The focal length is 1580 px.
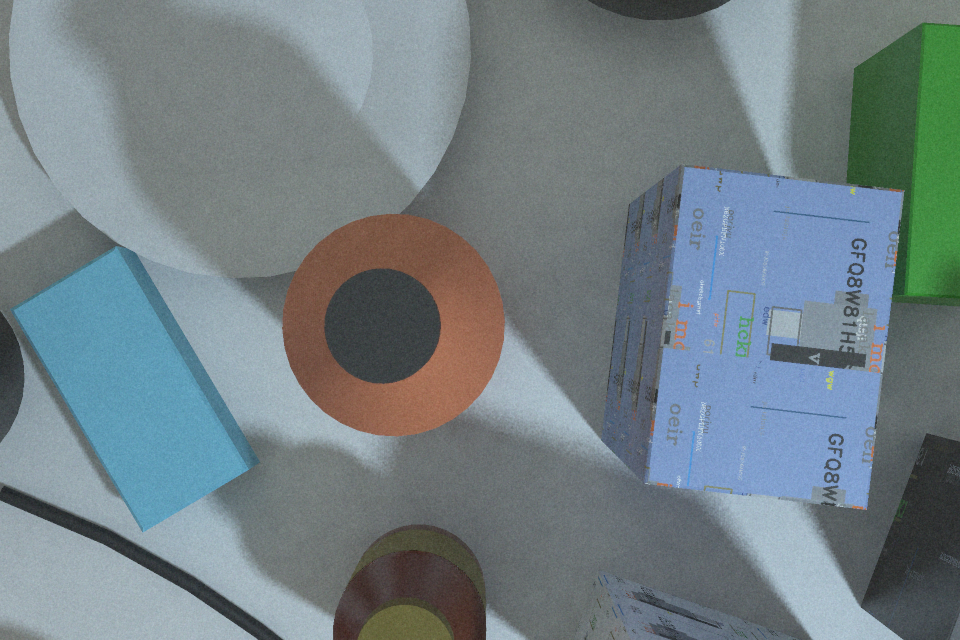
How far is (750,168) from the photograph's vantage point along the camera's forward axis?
1.936ft

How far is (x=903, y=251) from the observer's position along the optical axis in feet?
1.65

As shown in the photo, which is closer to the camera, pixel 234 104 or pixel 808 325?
pixel 808 325

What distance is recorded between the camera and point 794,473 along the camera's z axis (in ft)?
1.42

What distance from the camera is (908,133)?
506 mm

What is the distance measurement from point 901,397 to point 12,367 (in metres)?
0.33

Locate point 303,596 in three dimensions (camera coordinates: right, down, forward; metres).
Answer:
(-0.066, 0.103, 0.590)

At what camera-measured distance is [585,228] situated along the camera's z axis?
0.59m

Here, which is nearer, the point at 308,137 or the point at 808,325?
the point at 808,325

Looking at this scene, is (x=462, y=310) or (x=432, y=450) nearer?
(x=462, y=310)

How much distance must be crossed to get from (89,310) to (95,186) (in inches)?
1.88

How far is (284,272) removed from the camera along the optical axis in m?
0.57

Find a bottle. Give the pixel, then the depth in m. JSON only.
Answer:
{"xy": [393, 325], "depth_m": 0.411}

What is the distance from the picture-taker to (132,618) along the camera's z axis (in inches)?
23.24

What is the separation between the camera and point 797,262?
0.43 m

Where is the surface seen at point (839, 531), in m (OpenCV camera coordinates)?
(0.134, 0.079, 0.590)

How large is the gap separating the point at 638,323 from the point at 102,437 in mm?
196

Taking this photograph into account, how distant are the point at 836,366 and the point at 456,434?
19.2 centimetres
